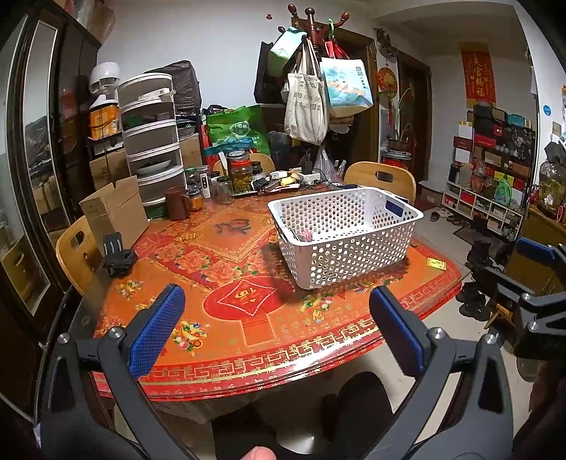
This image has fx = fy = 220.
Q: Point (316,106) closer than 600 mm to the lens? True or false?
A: False.
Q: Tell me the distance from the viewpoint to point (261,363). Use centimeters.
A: About 28.3 cm from the camera.
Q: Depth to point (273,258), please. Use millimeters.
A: I'd estimate 527 mm.
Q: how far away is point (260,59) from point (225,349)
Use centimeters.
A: The distance is about 128.6 cm.
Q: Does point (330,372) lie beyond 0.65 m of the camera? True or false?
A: True.
